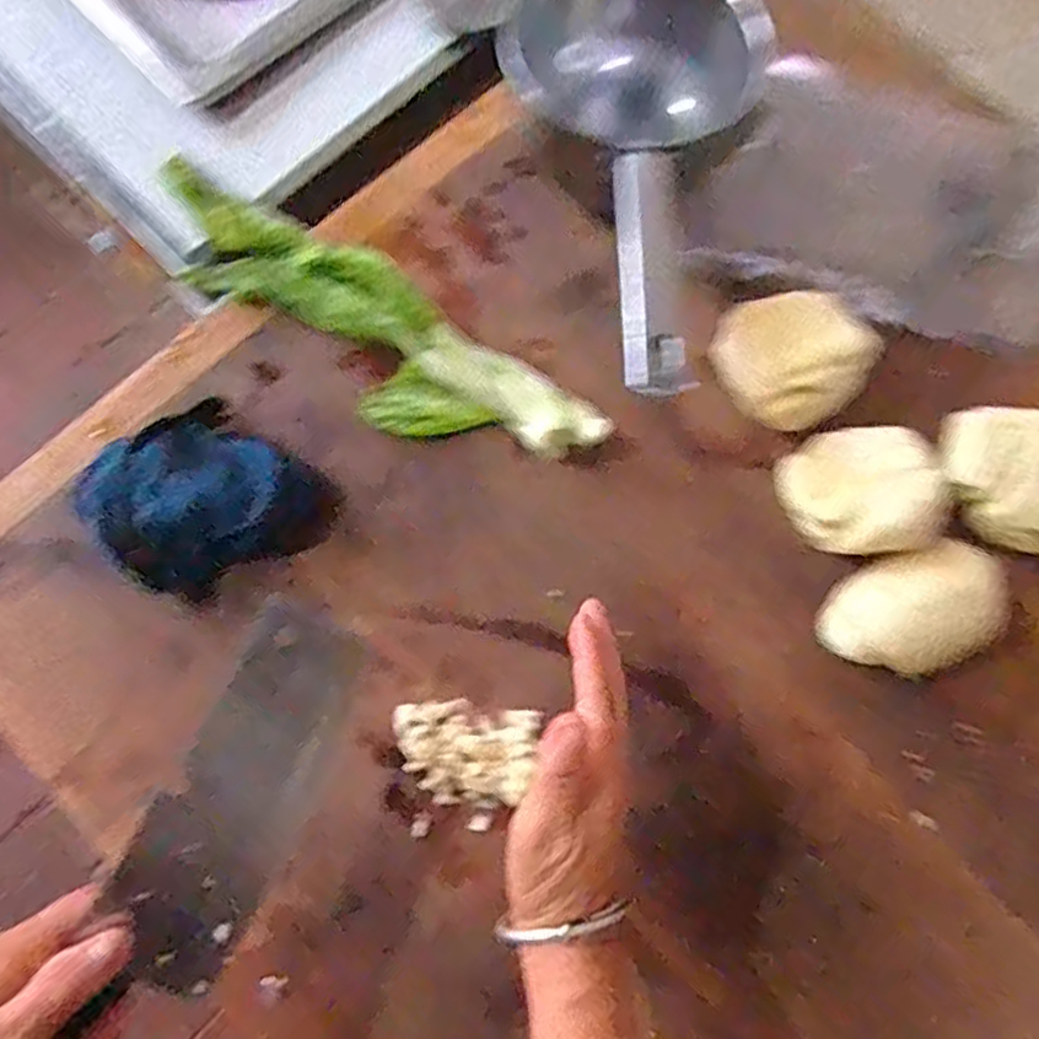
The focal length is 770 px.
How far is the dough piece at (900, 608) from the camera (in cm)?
43.0
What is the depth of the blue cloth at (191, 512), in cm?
43.0
